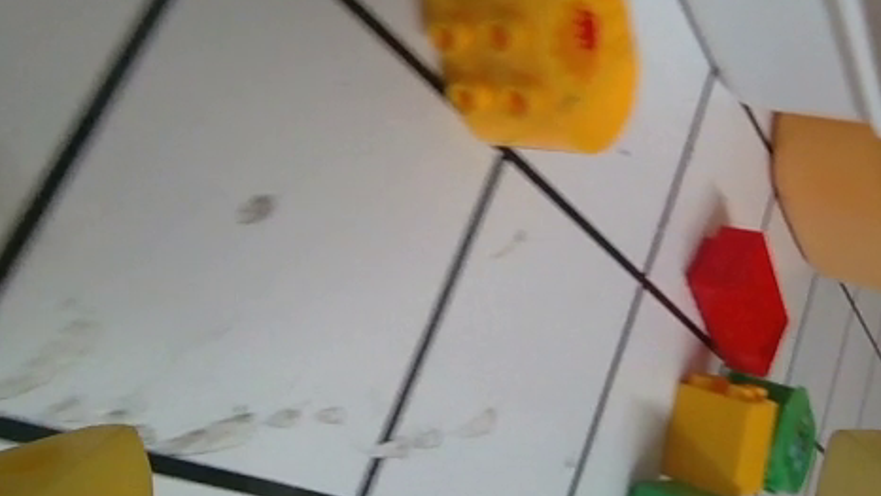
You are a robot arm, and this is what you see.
If a robot cleared objects in order of distance from the camera, farthest first, would the round yellow brick seen at (532, 17) be cleared before the red brick seen at (740, 298)?
Answer: no
Moving the red brick seen at (740, 298) which way, left or right, would make it more off-centre in the picture?
Answer: right
Knock the red brick seen at (740, 298) into the round yellow brick seen at (532, 17): which way does the round yellow brick seen at (532, 17) go on camera, left or right?
Answer: left
If this photo were converted to a disparity image with closer points shown lighter, which would be darker, the red brick seen at (740, 298) or the round yellow brick seen at (532, 17)?
Answer: the red brick
Scanning the photo bottom row first and moving up, which gets encountered earlier, the round yellow brick seen at (532, 17) or the red brick seen at (740, 298)?
Answer: the red brick
If the picture were mirrored top-to-bottom, would the red brick seen at (740, 298) then sit nearer the bottom edge than the round yellow brick seen at (532, 17)?
Answer: no
